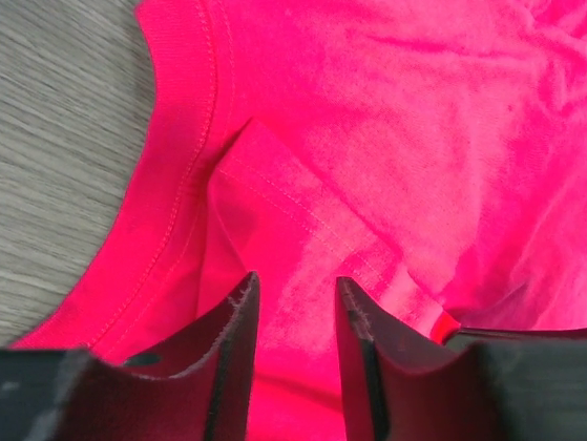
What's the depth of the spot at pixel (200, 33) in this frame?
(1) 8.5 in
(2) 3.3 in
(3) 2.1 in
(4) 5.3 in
4
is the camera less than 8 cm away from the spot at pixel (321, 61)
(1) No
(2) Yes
1
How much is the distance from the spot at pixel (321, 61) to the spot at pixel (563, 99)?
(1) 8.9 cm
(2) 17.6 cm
2
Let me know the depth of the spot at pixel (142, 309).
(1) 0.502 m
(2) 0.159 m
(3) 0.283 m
2
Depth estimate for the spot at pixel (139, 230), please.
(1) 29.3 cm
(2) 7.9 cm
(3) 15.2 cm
3
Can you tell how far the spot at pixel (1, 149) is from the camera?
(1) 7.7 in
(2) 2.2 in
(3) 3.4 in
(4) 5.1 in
4
